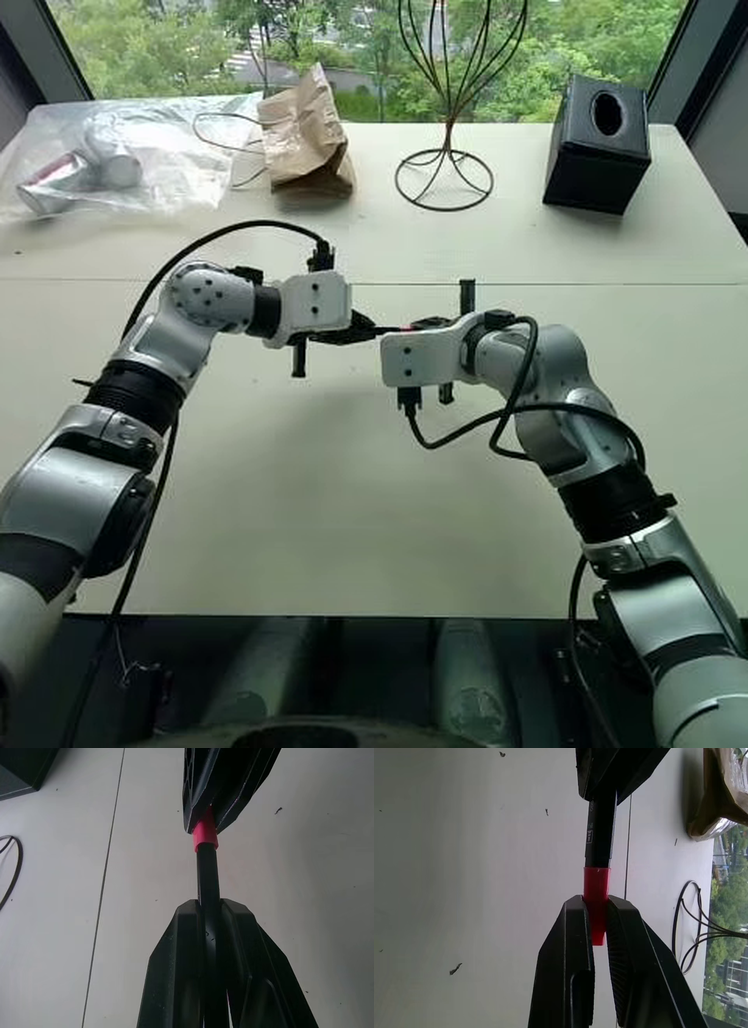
So which is further, the marker at column 207, row 873 or pixel column 98, row 950? Reply in plain English.
I think pixel column 98, row 950.
So which is further, pixel column 140, row 896 or pixel column 200, row 871? Reply in plain English.
I think pixel column 140, row 896.
So which is further, pixel column 170, row 948 or pixel column 200, row 785? Reply in plain English.
I think pixel column 200, row 785.
